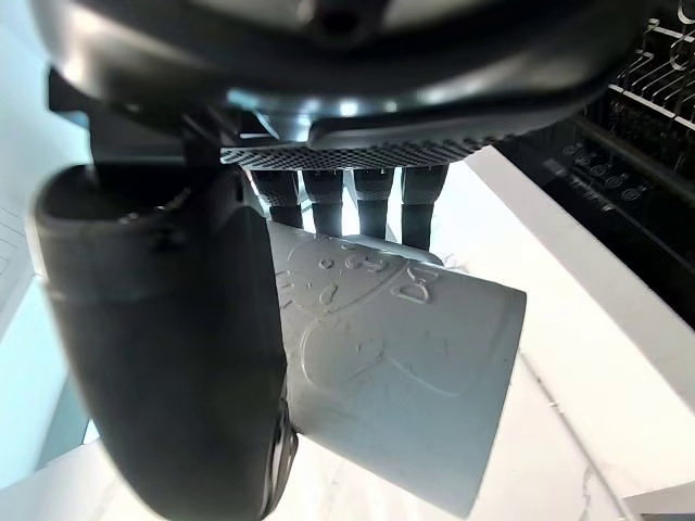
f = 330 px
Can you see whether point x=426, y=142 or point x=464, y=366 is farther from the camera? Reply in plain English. Point x=464, y=366 is the more distant one.
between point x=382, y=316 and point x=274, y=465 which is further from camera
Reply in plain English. Point x=382, y=316, by depth.
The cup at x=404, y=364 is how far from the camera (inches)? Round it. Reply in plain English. 3 in or so.
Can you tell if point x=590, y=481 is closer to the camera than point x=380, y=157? no
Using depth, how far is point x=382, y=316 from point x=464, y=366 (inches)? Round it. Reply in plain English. 1 in
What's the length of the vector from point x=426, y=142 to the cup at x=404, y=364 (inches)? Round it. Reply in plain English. Looks like 2 in.
